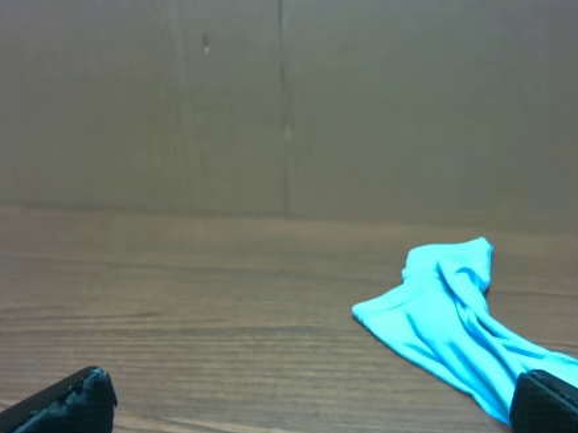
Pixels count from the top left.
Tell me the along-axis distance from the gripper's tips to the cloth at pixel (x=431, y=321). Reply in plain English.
Along the gripper's pointing direction, the cloth at pixel (x=431, y=321) lies ahead of the fingertips by 0.246 m.
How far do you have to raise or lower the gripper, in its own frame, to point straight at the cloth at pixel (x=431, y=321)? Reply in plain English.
In the gripper's own frame, the vertical correction needed to align with the cloth at pixel (x=431, y=321) is 0.159 m down.
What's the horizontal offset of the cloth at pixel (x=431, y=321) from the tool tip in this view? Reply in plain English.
To be in line with the cloth at pixel (x=431, y=321), the fingertips should slide 0.105 m right.
